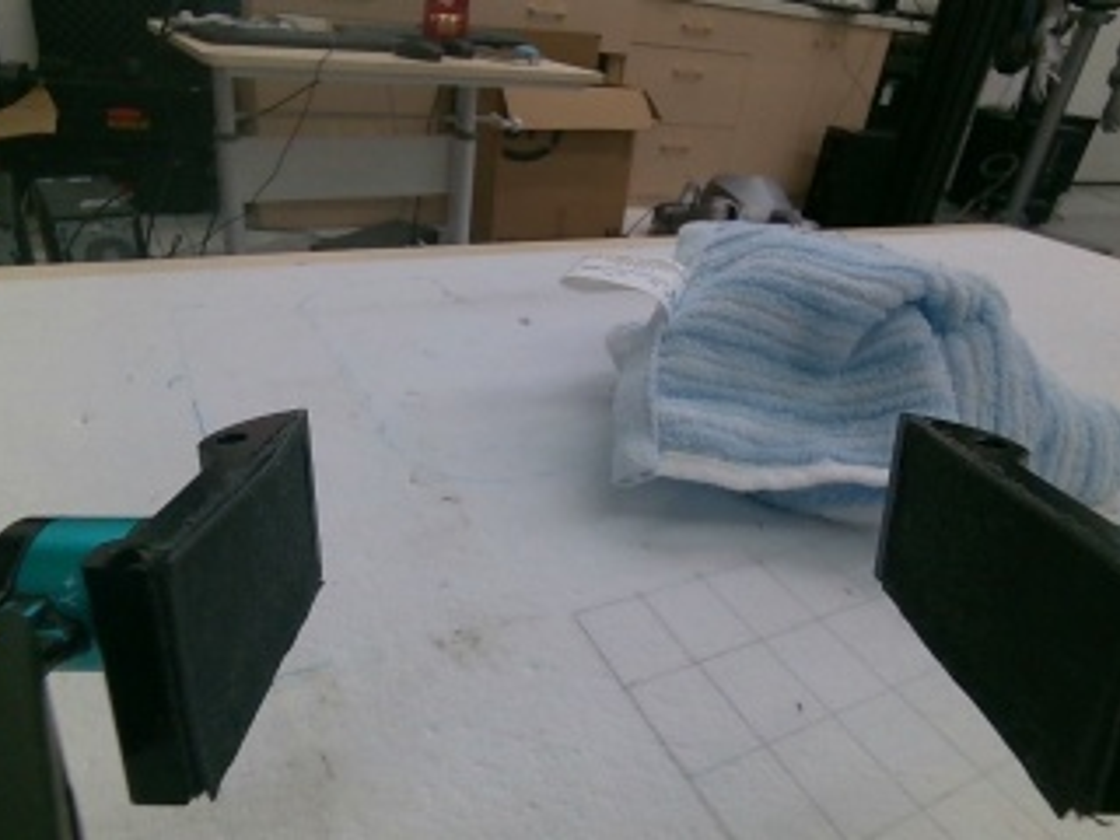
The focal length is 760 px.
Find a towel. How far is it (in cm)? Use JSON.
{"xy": [838, 362], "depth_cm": 22.9}
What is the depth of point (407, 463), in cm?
23.7
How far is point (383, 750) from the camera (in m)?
0.148
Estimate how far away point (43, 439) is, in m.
0.229
